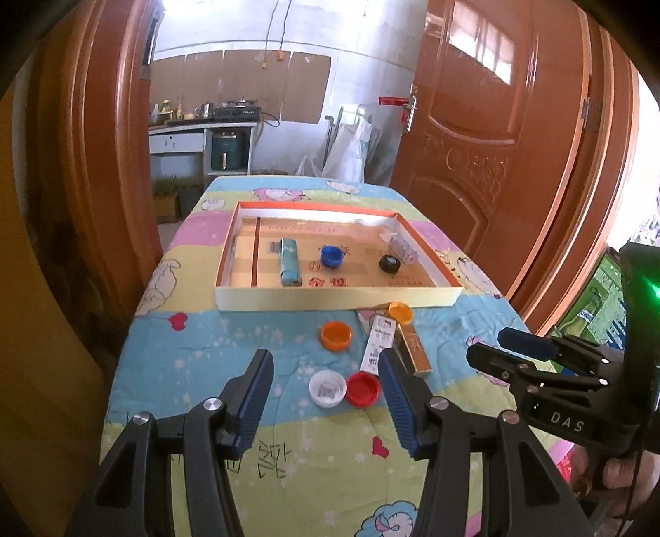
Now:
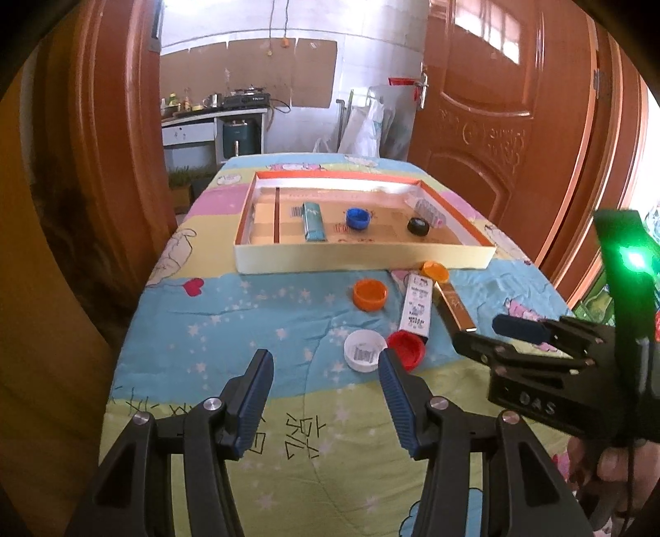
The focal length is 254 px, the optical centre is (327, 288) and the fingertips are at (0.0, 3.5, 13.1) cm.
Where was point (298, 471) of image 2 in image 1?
[268, 488]
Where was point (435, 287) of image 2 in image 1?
[397, 329]
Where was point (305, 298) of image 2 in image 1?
[277, 338]
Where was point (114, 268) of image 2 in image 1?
[106, 301]
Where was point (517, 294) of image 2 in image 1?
[481, 331]
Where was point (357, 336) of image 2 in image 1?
[321, 376]
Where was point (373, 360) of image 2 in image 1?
[334, 396]
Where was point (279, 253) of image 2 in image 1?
[255, 292]
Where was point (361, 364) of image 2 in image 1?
[323, 401]
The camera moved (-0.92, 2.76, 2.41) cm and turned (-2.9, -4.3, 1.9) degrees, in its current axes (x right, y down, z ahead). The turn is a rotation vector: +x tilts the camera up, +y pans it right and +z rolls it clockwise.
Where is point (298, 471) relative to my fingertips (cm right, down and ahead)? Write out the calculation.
Match in image 1: (268, 488)
Lens distortion: too large to triangulate
Estimated depth ≈ 11.5 cm
Right of the camera ≈ -1.6 cm
Down from the camera ≈ 10.3 cm
Offset = (right, down, depth) - fingertips = (-1.6, 10.3, 11.5) - (0.0, 3.5, 13.1) = (-1.6, 6.8, -1.6) cm
Would closing now pinch that exact spot? no
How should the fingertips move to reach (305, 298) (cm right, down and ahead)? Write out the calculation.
Match in image 1: (277, 338)
Lens distortion: small
Without the rotation = (277, 338) rotated by (2.9, 4.3, -1.9) degrees = (298, 326)
Disparity in y = 326 - 298 = 28 px
Pixels from centre = 326 - 288 = 38 px
Depth = (focal length · move down - pixels from centre · move ahead) / disparity = (254 · 2.76 - 38 · 2.41) / 28 = (701.04 - 91.58) / 28 = 609.46 / 28 = 21.8 cm
Right of the camera = (x - centre x) · depth / focal length = (305 - 327) · 21.8 / 254 = -1.9 cm
Down from the camera = (y - centre y) · depth / focal length = (298 - 288) · 21.8 / 254 = 0.9 cm
Offset = (right, down, depth) - fingertips = (-1.9, 0.9, 21.8) - (0.0, 3.5, 13.1) = (-1.9, -2.6, 8.7) cm
Would closing now pinch that exact spot? no
